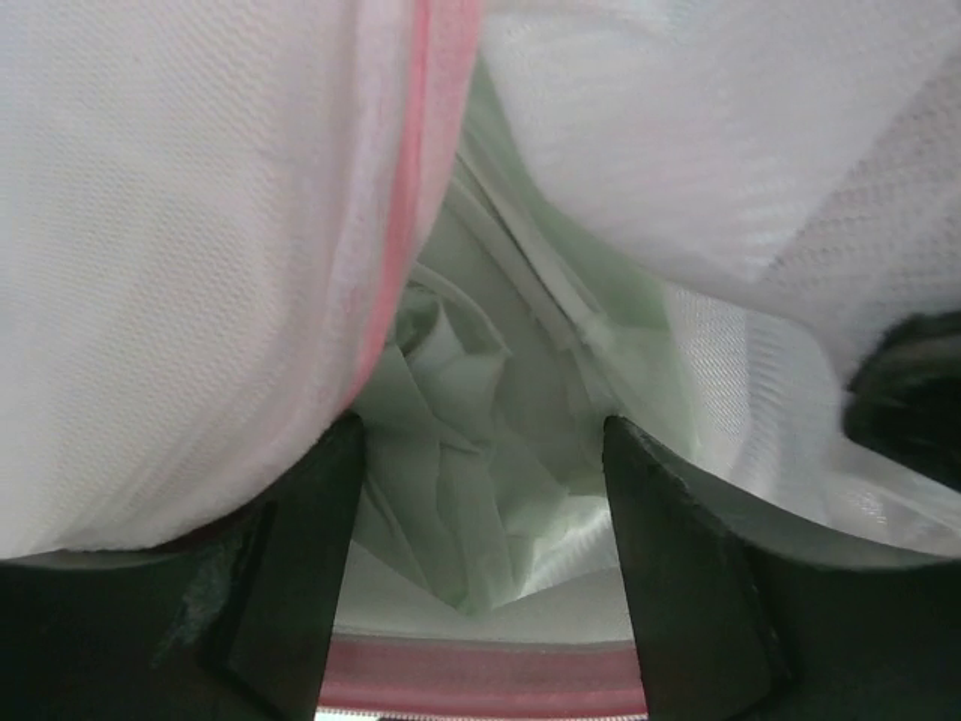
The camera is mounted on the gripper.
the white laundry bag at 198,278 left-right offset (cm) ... 4.4 to the left
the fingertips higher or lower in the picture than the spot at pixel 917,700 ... higher
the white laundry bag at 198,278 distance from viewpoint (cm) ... 9.2
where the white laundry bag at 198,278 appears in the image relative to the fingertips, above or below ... above
